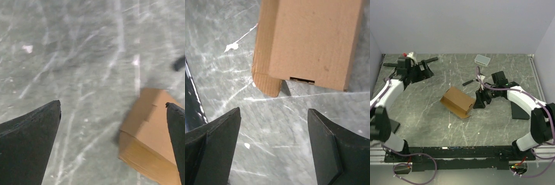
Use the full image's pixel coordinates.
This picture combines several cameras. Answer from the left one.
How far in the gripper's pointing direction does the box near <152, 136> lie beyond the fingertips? 0.041 m
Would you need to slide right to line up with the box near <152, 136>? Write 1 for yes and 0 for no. 1
